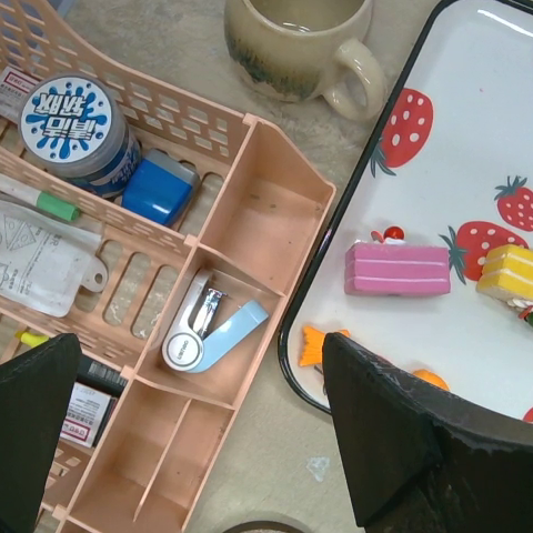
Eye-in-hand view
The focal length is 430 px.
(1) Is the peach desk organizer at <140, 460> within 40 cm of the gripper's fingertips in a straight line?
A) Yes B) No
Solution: A)
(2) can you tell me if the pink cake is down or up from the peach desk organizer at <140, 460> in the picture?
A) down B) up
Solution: B)
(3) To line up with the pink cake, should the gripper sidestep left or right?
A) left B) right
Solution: B)
